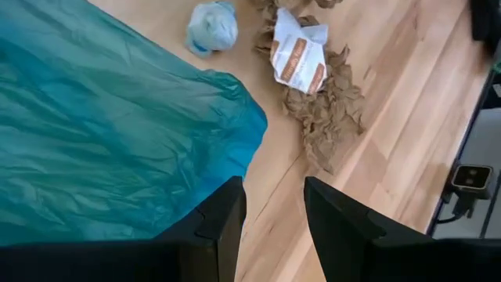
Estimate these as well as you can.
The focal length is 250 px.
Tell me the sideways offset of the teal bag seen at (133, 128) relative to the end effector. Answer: 8.9 centimetres left.
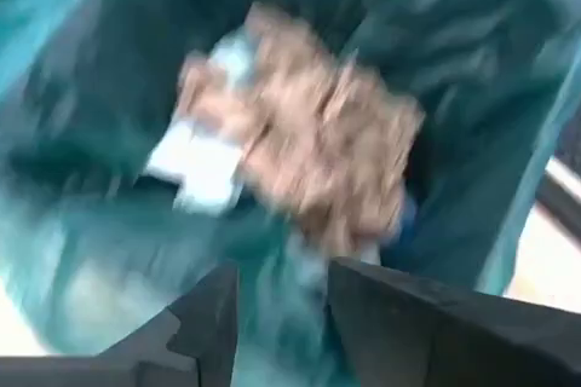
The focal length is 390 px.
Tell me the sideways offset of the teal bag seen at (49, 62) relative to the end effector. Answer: 10.1 centimetres left.
